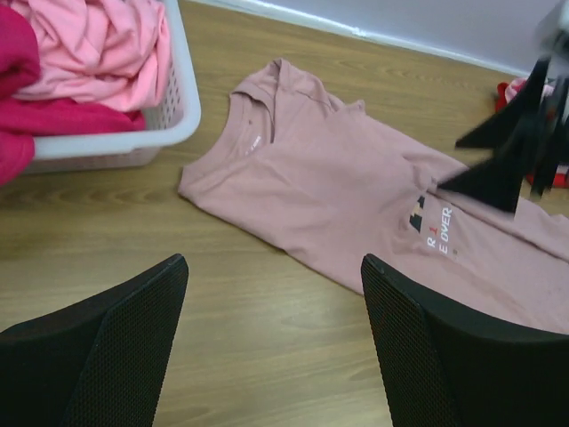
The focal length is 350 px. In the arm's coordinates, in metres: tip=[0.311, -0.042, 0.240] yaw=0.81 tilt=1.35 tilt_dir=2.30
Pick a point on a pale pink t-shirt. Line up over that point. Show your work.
Pale pink t-shirt: at (303, 171)
Spot straight below the gripper: (202, 333)
Gap right in the picture ≈ 0.105 m
Gap up in the picture ≈ 0.202 m
Picture right, in the arm's axes = (cos(yaw), sin(yaw)) = (cos(0.81), sin(0.81)) = (0.689, 0.724)
Picture up, in the arm's axes = (-sin(yaw), cos(yaw)) = (-0.724, 0.689)
Move = gap right · picture right + gap up · picture up = 0.105 · (0.689, 0.724) + 0.202 · (-0.724, 0.689) = (-0.074, 0.215) m
Target = tip + move = (0.311, -0.042) + (-0.074, 0.215) = (0.237, 0.173) m
Length of the move = √((-0.074)² + 0.215²) = 0.227 m
Already lined up (within 0.02 m)? 0.227 ≥ 0.02, so no
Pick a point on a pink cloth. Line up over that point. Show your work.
Pink cloth: at (103, 48)
Spot straight below the gripper: (202, 333)
Gap right in the picture ≈ -0.121 m
Gap up in the picture ≈ 0.205 m
Picture right, in the arm's axes = (cos(yaw), sin(yaw)) = (cos(0.81), sin(0.81)) = (0.689, 0.724)
Picture up, in the arm's axes = (-sin(yaw), cos(yaw)) = (-0.724, 0.689)
Move = gap right · picture right + gap up · picture up = -0.121 · (0.689, 0.724) + 0.205 · (-0.724, 0.689) = (-0.232, 0.054) m
Target = tip + move = (0.311, -0.042) + (-0.232, 0.054) = (0.079, 0.012) m
Length of the move = √((-0.232)² + 0.054²) = 0.238 m
Already lined up (within 0.02 m)? 0.238 ≥ 0.02, so no
